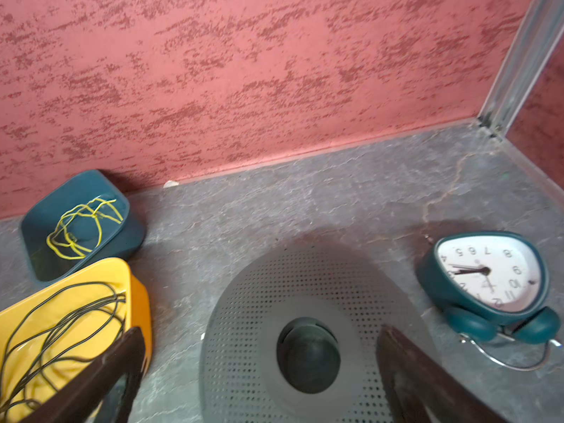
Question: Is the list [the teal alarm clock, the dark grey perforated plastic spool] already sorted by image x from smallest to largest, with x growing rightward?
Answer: no

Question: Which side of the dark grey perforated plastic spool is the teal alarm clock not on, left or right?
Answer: left

